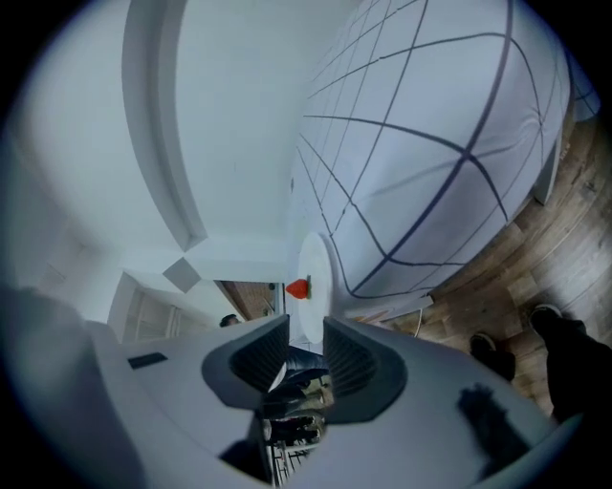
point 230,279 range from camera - 117.5 centimeters
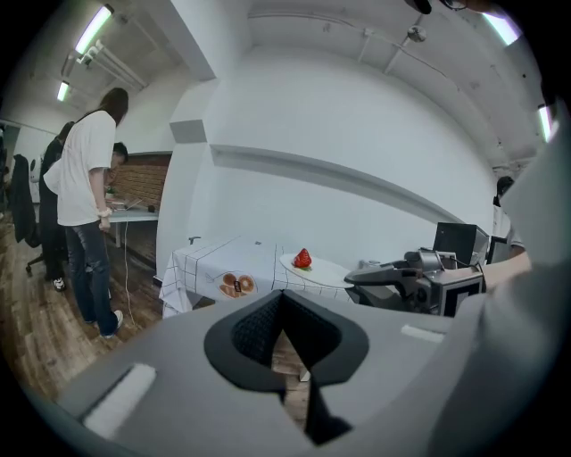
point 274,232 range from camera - 114.4 centimeters
